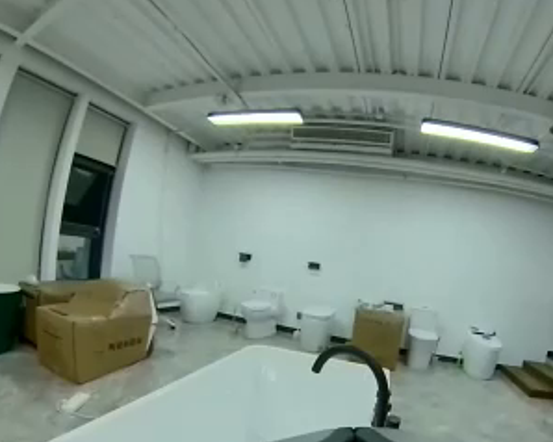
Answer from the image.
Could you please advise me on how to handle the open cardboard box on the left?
Support it from underneath with a steady grip, as its open flaps may bend or tear if pulled.
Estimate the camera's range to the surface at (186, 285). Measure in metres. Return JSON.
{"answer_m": 4.58}
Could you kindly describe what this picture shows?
It shows a white-walled room with a corrugated ceiling and two bright lights, where a white tub with a black faucet stands in front of several white toilets and some cardboard boxes.
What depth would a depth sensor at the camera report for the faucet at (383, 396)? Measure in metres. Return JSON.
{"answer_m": 0.46}
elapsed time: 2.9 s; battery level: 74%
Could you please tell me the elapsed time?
2.9 s
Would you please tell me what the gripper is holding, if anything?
Nothing that can be seen.
